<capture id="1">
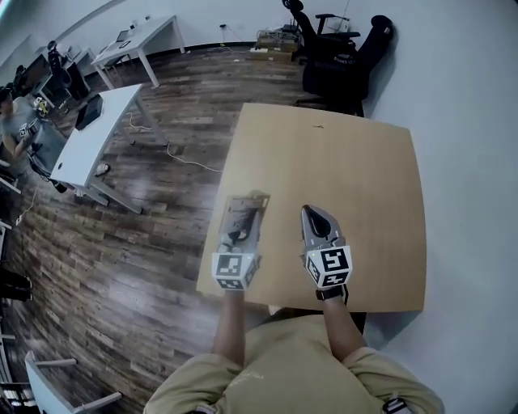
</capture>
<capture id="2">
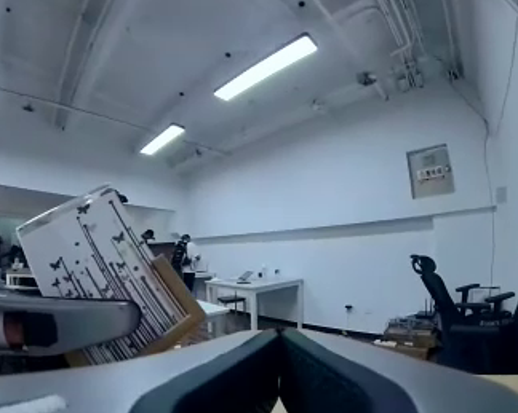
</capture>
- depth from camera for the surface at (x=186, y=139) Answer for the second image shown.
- About 436 cm.
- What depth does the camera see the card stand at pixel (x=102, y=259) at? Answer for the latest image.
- About 16 cm.
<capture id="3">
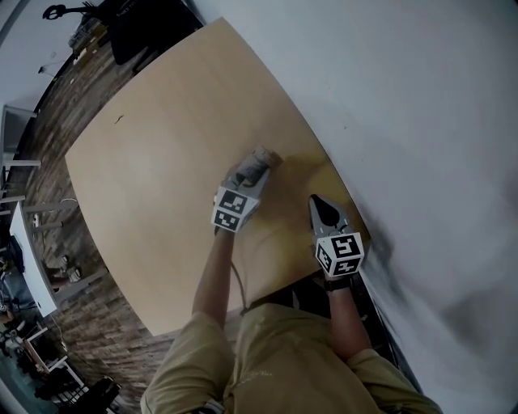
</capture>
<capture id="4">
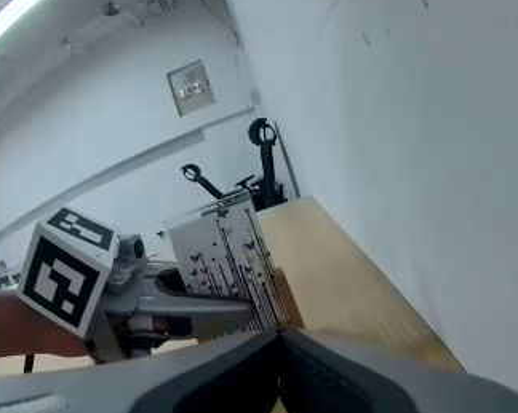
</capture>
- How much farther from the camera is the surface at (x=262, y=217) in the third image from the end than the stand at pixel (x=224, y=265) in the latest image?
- 367 cm.
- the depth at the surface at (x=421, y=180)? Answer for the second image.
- About 230 cm.
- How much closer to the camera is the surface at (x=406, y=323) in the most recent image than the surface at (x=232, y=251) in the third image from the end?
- 415 cm.
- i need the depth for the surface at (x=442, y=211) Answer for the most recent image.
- About 14 cm.
